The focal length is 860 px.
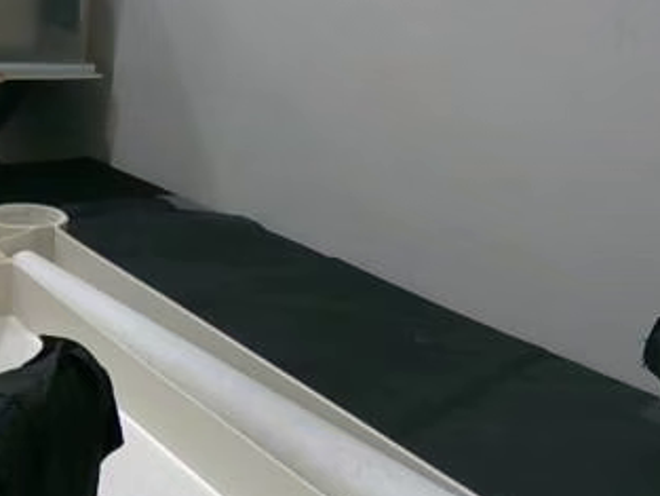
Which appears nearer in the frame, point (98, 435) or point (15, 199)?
point (98, 435)

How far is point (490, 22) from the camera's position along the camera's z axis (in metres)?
0.58

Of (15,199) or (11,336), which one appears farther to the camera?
(15,199)

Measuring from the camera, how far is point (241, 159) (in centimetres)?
73.8

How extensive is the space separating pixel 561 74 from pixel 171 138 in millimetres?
376

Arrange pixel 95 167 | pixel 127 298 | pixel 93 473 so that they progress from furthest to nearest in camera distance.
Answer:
pixel 95 167 → pixel 127 298 → pixel 93 473

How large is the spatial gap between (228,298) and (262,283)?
1.78 inches

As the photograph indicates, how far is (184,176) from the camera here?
0.78 meters

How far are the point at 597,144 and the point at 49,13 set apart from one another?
1.687ft

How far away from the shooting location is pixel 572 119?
553 millimetres

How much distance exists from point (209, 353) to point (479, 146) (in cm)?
26.9

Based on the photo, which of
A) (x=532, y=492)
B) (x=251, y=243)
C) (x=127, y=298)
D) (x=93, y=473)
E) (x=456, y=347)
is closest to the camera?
(x=93, y=473)

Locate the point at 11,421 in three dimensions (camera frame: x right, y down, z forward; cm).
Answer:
(-2.9, 1.6, 7.6)

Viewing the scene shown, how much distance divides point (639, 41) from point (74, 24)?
523 millimetres

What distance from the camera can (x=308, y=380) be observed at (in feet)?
1.51

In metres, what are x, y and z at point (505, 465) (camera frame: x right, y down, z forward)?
(0.085, 0.107, 0.416)

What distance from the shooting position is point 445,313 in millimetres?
611

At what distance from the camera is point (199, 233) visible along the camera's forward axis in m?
0.68

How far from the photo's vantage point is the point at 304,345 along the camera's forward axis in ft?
1.67

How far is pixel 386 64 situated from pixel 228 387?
13.13 inches

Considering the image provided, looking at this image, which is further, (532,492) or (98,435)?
(532,492)

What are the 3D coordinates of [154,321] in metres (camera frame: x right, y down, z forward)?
(-0.092, 0.039, 0.445)

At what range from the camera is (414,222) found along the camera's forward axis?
2.083ft
